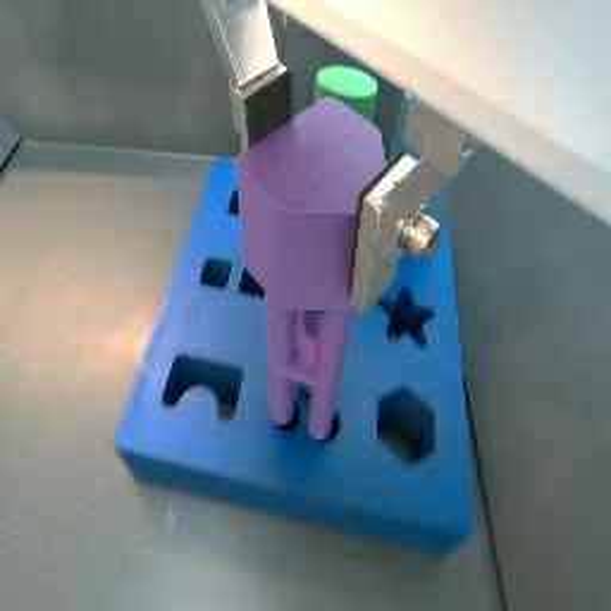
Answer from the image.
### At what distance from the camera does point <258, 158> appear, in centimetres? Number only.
13.6

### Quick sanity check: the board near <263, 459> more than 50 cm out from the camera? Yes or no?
no

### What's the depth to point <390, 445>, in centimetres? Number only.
29.7

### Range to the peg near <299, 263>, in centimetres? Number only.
14.1

